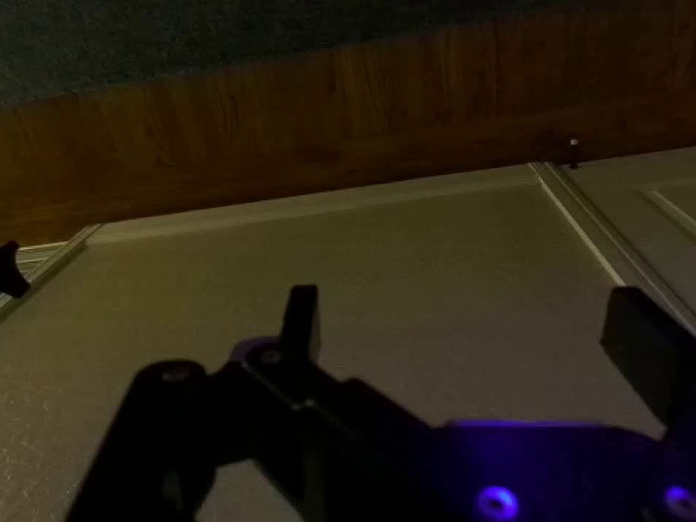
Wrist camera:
What's the z-distance of the brown wooden floor located at 362,124 from the camera?
The depth of the brown wooden floor located at 362,124 is 4.2 ft.
Where along the depth axis is point 158,209, counting from the camera?
Point 158,209 sits 4.8 ft from the camera.
What's the distance to point 640,247 from the camera position?
Point 640,247 is at a depth of 3.2 ft.
Quick check: how far is point 688,195 from the brown wooden floor located at 362,124?
Measured in 3D, the distance from point 688,195 to the brown wooden floor located at 362,124 is 2.4 ft.
Please tell me the depth of point 688,164 as seen from the camera.
From where the picture was taken, point 688,164 is about 3.9 ft away.
point 688,195 further from lens than point 77,185
Return a boolean.
False
